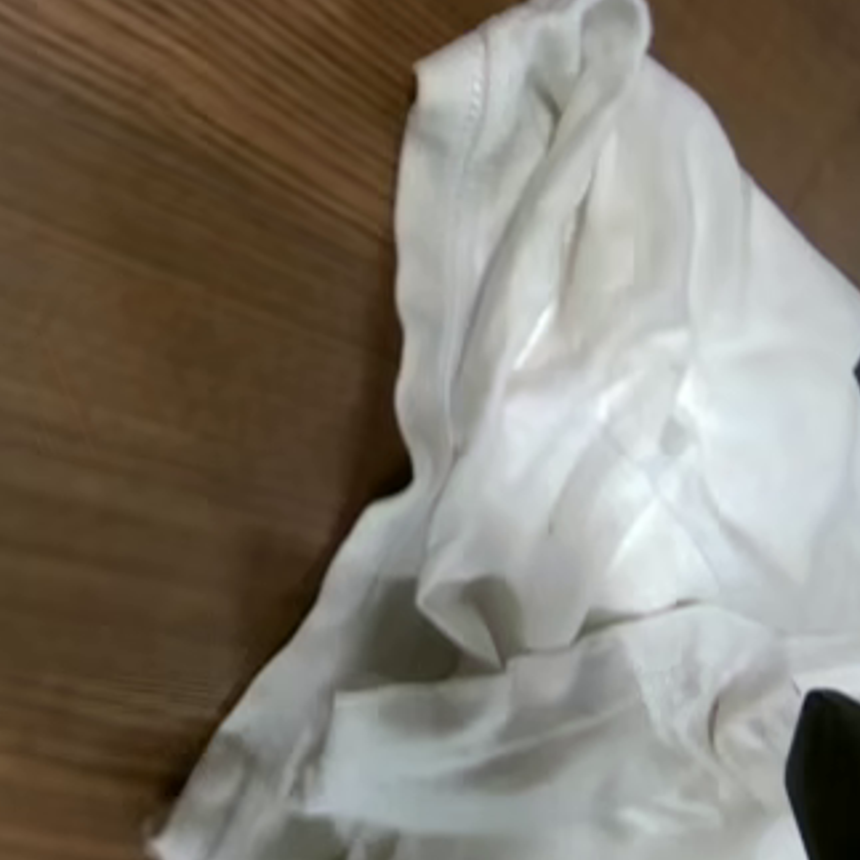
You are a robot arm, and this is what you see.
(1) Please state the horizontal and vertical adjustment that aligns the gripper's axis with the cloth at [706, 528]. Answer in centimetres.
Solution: 8.9 centimetres to the right and 5.6 centimetres down
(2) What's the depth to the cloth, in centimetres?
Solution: 23.5 centimetres
